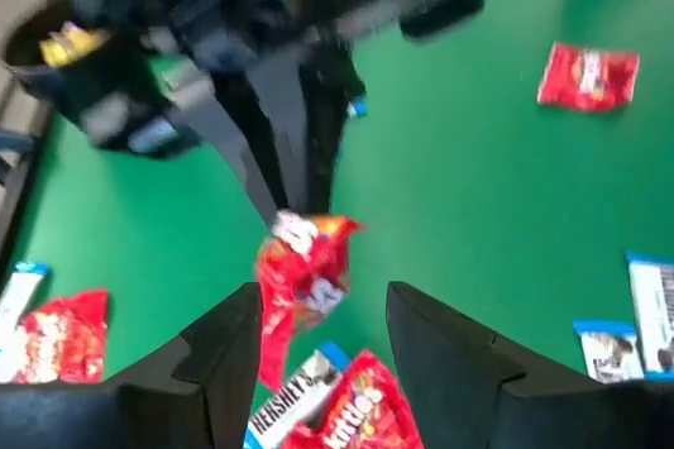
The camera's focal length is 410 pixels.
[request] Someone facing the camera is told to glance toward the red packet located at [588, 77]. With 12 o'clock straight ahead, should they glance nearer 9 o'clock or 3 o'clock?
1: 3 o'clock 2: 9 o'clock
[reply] 2
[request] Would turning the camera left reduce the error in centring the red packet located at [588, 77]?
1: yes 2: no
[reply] 2
